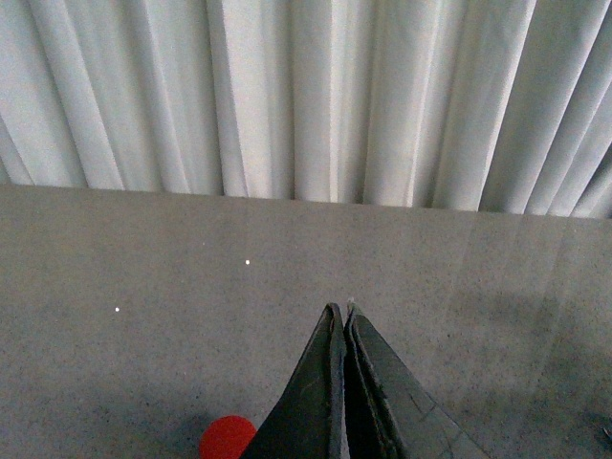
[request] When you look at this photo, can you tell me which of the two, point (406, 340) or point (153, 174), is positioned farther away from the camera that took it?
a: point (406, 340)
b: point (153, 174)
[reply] b
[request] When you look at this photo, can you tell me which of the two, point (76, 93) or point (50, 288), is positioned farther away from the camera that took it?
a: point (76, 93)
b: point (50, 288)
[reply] a
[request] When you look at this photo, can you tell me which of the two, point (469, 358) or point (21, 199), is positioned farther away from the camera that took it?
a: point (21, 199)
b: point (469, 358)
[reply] a
